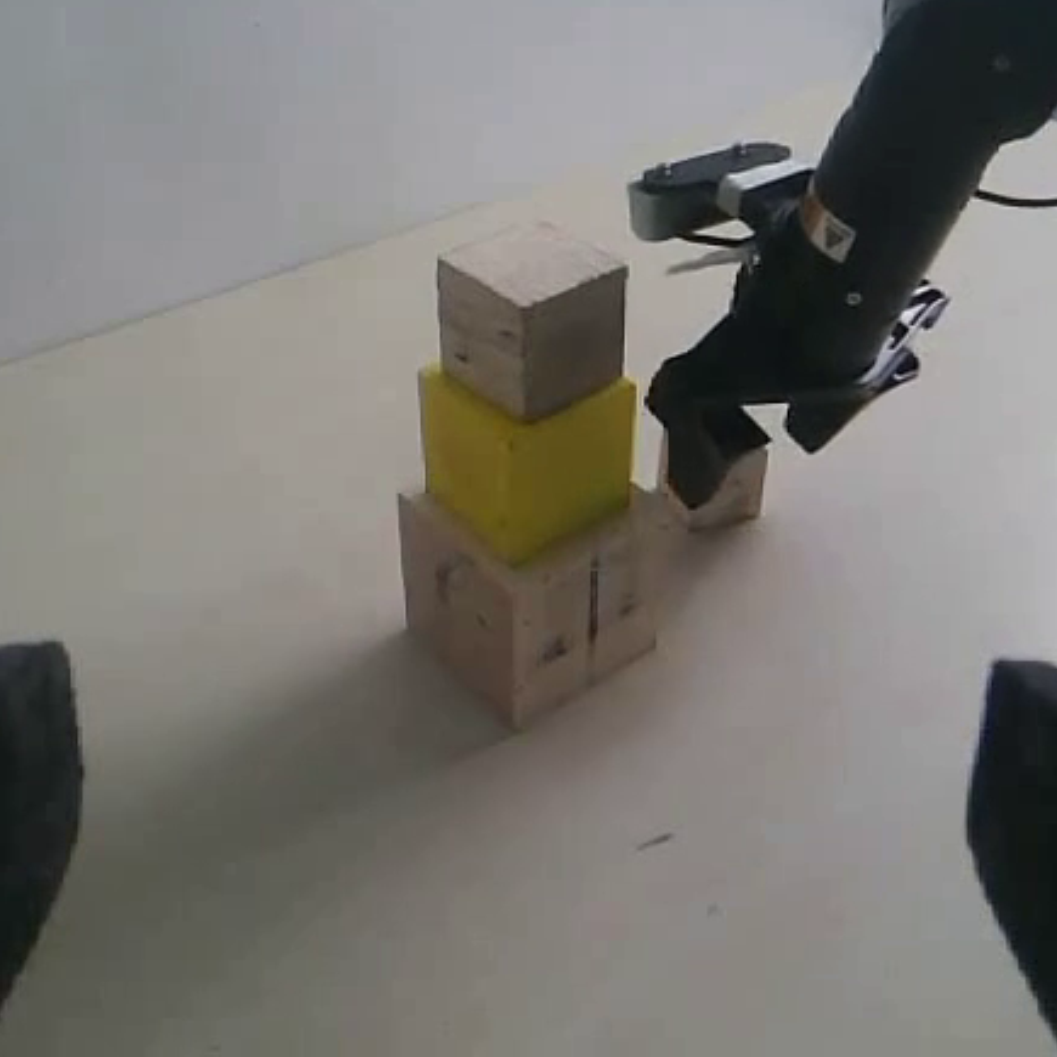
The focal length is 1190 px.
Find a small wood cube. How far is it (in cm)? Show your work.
Pixel: (528, 297)
Edges: (532, 227), (532, 419)
Apparent span = 419 - 227 = 192 px
True span ~ 7.1 cm
Depth = focal length * true span / apparent span = 1190 * 7.1 / 192 = 44.0 cm
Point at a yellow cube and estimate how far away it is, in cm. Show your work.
Pixel: (528, 484)
Edges: (426, 461), (630, 477)
Apparent span = sqrt((630 - 426)**2 + (477 - 461)**2) = 205 px
True span ~ 8.0 cm
Depth = focal length * true span / apparent span = 1190 * 8.0 / 205 = 46.4 cm
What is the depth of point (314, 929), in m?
0.416
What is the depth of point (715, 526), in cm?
58.8
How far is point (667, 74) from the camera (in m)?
0.947
